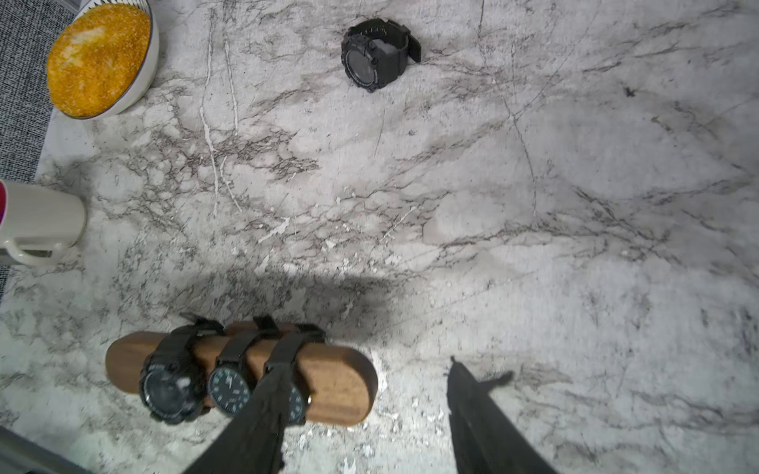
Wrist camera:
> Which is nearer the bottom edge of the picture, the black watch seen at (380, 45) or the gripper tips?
the gripper tips
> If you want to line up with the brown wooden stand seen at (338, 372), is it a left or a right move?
left
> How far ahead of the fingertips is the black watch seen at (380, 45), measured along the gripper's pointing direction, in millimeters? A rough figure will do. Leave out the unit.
275
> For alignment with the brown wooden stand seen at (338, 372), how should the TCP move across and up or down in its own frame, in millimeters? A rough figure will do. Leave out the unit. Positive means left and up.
(23, -81)
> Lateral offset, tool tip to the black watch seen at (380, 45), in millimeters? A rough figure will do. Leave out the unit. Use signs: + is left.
-9
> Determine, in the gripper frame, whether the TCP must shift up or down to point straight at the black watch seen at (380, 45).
up
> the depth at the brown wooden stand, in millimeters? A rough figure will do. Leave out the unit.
189
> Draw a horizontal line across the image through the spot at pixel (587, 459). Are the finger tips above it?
yes
